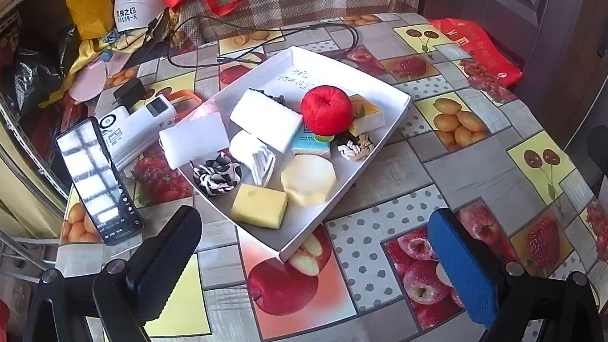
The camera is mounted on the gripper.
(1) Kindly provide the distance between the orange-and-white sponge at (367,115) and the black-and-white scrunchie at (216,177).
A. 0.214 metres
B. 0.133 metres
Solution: A
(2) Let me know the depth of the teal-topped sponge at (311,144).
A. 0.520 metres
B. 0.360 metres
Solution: B
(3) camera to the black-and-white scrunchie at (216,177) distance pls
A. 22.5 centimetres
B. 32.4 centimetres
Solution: B
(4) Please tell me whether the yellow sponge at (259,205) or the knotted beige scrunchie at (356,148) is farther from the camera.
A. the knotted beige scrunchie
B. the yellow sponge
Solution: A
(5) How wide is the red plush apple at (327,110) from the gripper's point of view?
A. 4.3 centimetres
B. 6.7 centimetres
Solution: B
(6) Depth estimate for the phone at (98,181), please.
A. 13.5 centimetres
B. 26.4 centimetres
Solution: B
